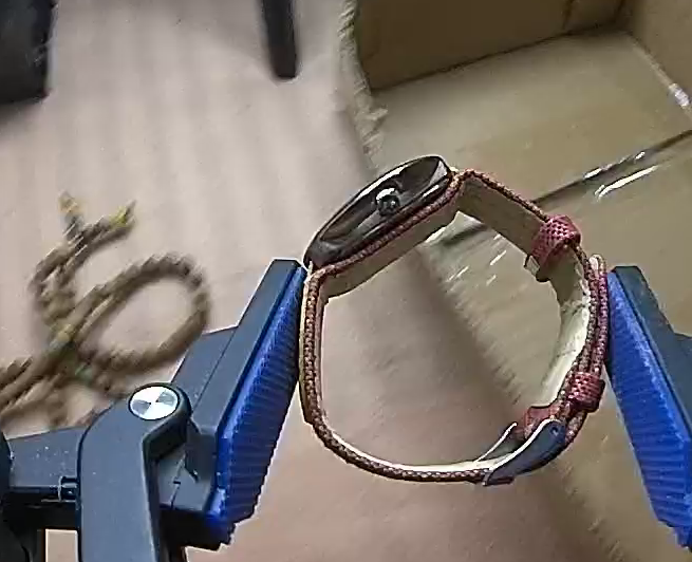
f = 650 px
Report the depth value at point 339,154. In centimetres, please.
27.7cm
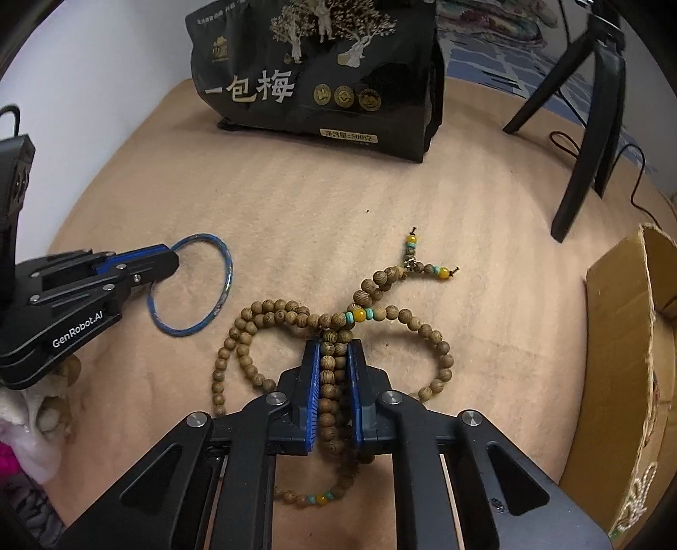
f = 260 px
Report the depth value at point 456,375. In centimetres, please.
10.8cm
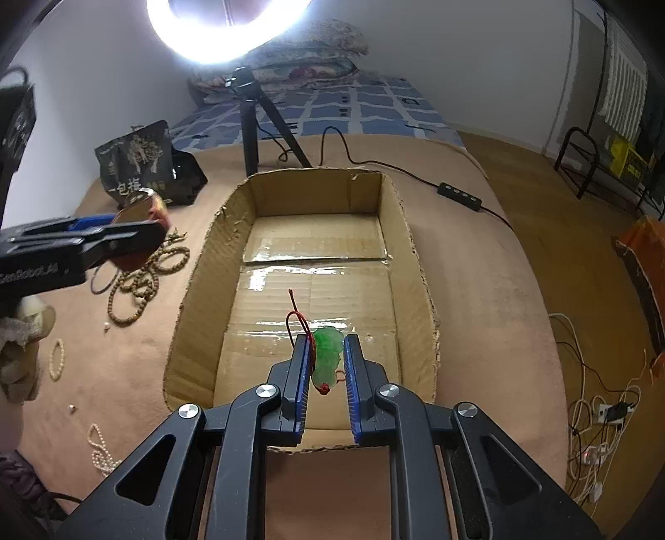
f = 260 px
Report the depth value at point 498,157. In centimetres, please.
110.5cm
